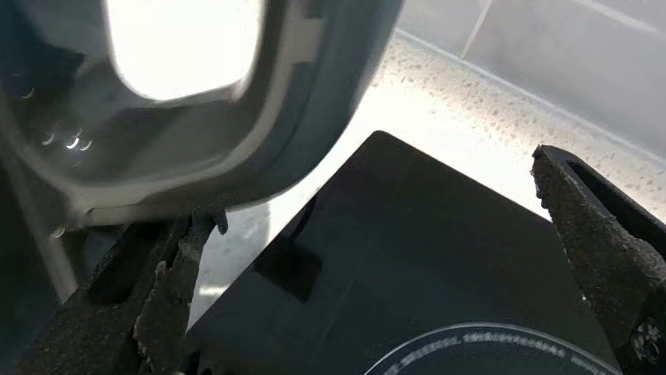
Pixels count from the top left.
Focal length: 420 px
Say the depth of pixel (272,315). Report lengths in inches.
7.2 inches.
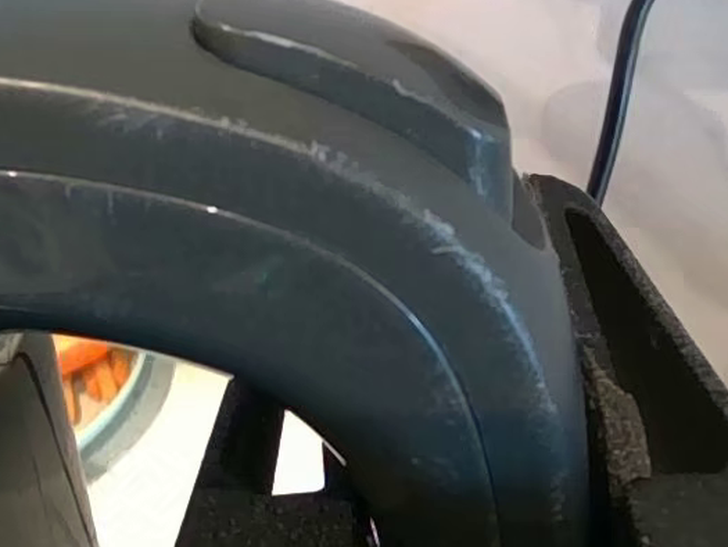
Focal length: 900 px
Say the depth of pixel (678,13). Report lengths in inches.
12.0 inches.
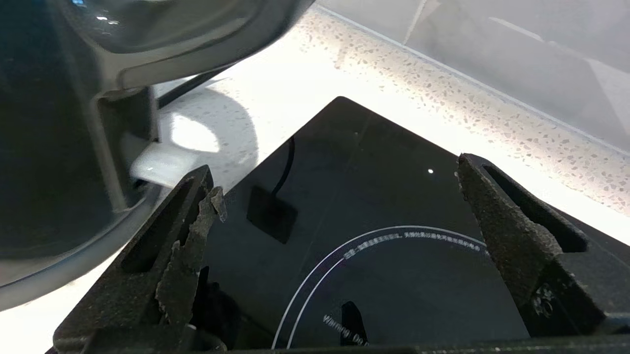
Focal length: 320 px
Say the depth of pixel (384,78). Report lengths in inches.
12.4 inches.
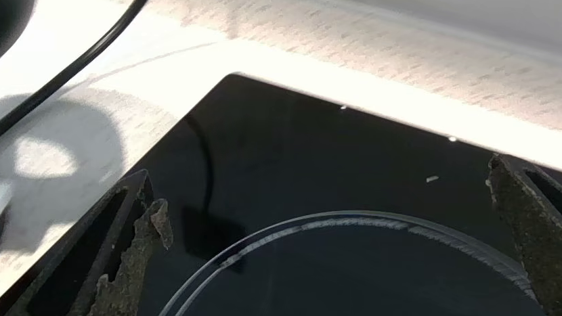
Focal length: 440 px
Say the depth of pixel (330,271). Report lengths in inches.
7.9 inches.
